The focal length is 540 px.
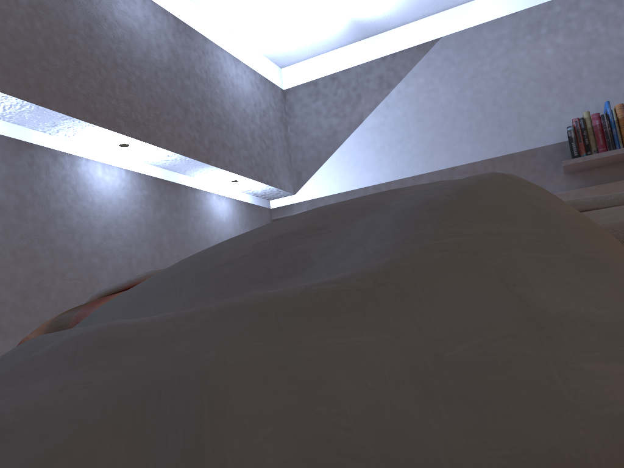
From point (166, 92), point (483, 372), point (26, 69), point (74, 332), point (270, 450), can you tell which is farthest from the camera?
point (166, 92)

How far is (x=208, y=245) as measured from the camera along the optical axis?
3326mm

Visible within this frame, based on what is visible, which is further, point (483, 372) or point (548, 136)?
point (548, 136)

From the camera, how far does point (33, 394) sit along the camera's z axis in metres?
0.23

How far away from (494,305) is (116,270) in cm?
259

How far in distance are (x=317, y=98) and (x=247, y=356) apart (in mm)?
3924

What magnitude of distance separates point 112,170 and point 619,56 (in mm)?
2912

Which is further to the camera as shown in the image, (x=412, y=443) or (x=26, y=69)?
(x=26, y=69)

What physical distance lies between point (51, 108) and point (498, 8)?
9.09ft

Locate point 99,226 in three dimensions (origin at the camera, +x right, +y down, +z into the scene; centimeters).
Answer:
(-101, -4, 258)

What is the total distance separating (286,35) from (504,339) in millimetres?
3755

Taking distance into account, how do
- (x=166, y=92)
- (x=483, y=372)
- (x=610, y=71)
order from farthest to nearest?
(x=610, y=71)
(x=166, y=92)
(x=483, y=372)

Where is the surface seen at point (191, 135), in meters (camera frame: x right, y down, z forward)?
(-0.67, -0.55, 2.99)

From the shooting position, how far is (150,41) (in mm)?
2816

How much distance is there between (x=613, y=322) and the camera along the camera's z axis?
0.26m

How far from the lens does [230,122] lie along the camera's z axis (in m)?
3.38

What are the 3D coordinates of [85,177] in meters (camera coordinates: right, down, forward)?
(-1.07, -0.27, 2.56)

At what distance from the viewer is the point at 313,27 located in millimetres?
3655

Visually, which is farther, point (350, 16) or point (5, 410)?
point (350, 16)

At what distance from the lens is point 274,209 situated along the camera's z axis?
4.09 metres

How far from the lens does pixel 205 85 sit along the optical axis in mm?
3201

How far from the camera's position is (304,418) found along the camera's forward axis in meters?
0.22

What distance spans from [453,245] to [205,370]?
0.49 feet
